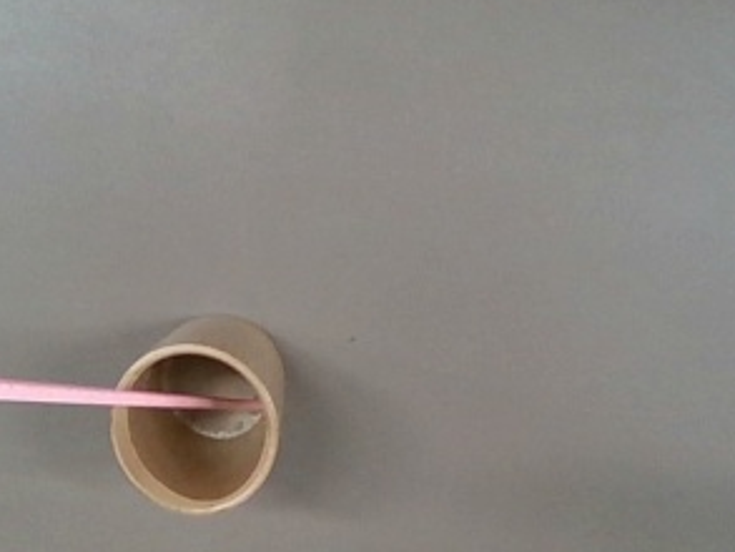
**how far between the surface at 671,8 and the surface at 189,18
[A] 14.2 centimeters
[B] 27.4 centimeters
[C] 53.1 centimeters
[D] 102.7 centimeters**
B

**What is the distance between the camera and the surface at 671,8?
[A] 56.7 centimeters
[B] 362.4 centimeters
[C] 195.2 centimeters
[D] 105.2 centimeters**
A

**Now find how far the surface at 11,367 is from the surface at 590,545.
[A] 63.0 centimeters
[B] 36.8 centimeters
[C] 108.0 centimeters**
B

